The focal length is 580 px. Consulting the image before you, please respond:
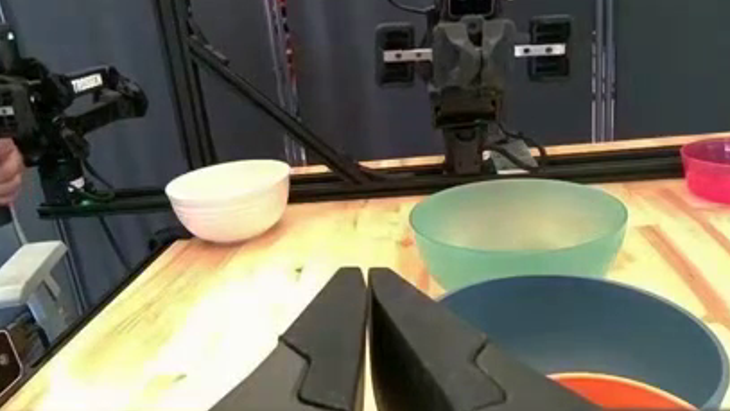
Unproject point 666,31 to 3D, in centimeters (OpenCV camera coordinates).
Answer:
(73.9, -43.0, 150.3)

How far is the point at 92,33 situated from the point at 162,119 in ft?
1.066

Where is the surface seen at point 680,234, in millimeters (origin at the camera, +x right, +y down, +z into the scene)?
(297, 27, 582)

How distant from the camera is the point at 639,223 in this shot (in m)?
0.615

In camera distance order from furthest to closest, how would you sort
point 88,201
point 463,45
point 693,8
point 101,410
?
1. point 693,8
2. point 88,201
3. point 463,45
4. point 101,410

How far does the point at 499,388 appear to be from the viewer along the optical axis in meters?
0.065

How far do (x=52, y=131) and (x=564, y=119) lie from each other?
127.9 centimetres

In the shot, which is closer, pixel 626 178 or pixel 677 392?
pixel 677 392

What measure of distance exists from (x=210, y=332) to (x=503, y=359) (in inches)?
17.75

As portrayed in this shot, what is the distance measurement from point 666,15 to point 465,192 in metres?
1.207

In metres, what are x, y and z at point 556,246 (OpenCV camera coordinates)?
(0.170, 0.037, 0.541)

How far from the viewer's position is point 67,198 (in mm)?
835

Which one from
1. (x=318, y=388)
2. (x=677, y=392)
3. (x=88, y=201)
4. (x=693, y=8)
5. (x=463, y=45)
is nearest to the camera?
(x=318, y=388)

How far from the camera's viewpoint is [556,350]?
14.51 inches

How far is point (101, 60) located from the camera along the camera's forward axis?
5.510 feet

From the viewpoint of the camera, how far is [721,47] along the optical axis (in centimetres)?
150.0

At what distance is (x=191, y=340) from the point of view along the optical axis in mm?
481

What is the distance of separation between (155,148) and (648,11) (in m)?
1.395

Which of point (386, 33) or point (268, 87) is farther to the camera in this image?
point (268, 87)

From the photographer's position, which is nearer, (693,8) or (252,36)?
(693,8)

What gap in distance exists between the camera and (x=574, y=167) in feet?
2.505

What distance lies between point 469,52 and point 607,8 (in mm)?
1160

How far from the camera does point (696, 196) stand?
66.5 cm
